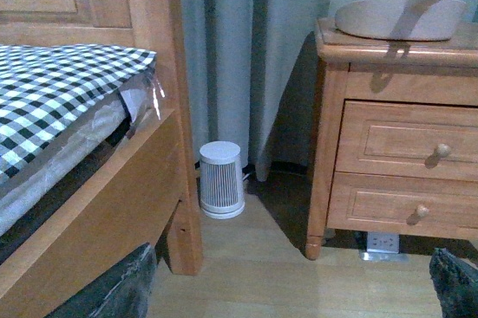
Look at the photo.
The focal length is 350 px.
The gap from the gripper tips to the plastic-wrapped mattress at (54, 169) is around 29.2 cm.
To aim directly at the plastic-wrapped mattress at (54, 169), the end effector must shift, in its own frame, down.
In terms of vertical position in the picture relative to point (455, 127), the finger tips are further down.
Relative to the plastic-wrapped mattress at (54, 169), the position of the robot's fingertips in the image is lower.
